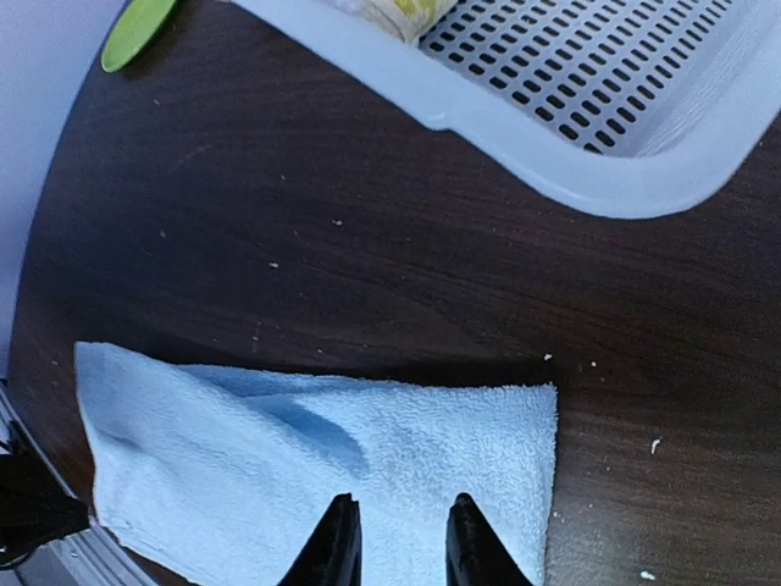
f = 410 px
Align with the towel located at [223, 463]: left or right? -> left
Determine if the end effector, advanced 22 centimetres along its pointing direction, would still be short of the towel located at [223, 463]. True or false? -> False
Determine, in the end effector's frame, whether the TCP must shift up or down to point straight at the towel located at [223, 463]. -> Down
